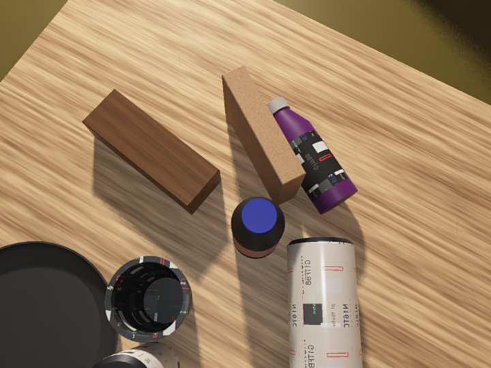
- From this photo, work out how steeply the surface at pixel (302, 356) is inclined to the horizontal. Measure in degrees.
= 47
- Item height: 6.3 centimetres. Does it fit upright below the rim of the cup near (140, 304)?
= yes
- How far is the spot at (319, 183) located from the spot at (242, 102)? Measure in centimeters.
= 11.3
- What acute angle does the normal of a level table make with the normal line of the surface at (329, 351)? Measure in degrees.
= 3
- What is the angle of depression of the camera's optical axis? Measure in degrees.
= 74
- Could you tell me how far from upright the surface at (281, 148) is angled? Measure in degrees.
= 90
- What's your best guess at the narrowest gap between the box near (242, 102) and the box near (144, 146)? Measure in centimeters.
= 4.0
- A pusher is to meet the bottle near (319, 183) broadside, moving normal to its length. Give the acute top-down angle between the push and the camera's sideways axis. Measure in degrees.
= 33
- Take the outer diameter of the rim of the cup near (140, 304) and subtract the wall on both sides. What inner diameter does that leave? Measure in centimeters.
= 6.0
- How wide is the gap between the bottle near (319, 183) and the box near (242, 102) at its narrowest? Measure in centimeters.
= 0.3
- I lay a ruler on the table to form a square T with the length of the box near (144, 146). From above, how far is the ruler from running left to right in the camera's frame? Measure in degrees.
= 53
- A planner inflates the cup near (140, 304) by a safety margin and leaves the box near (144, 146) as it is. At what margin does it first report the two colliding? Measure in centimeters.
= 6.1
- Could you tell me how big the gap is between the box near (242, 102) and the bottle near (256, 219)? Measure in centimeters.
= 1.4
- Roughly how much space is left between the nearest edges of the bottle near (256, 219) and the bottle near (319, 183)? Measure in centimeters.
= 4.2
